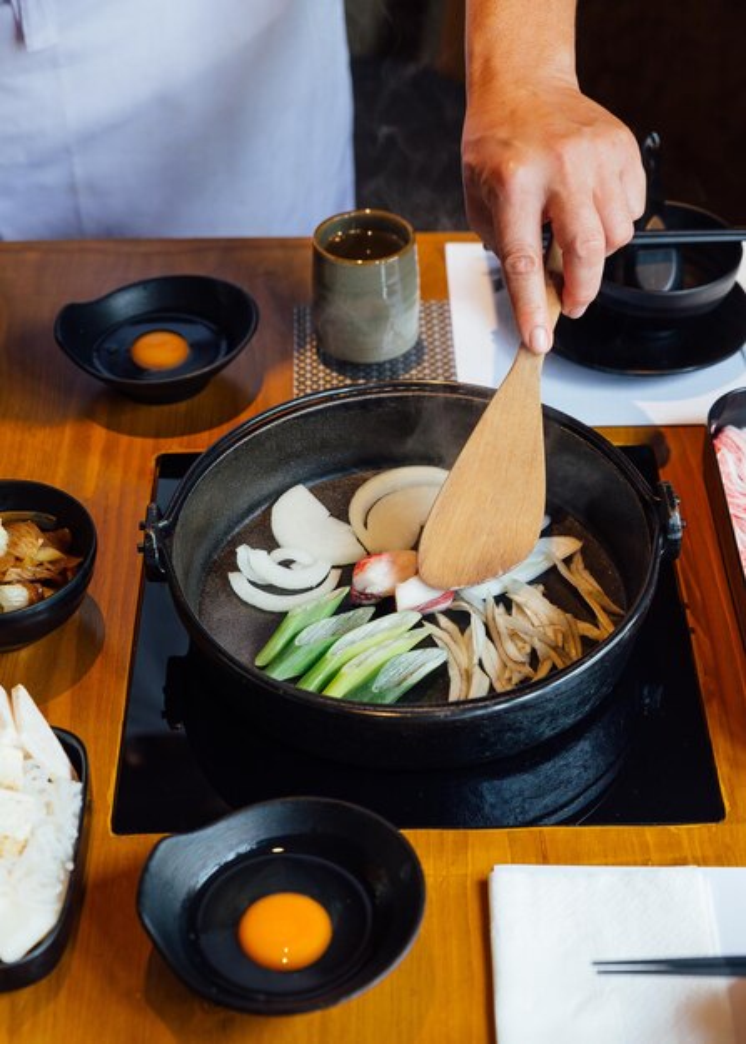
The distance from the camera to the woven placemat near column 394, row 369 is 1071 millimeters.
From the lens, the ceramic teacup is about 1021 millimeters away.
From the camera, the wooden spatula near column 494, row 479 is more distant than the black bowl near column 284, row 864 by 126 millimeters.
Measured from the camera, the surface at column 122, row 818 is 833 millimeters away.
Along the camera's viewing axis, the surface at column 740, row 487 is 953 millimeters out.
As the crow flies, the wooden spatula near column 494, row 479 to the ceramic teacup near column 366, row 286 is 172 millimeters.
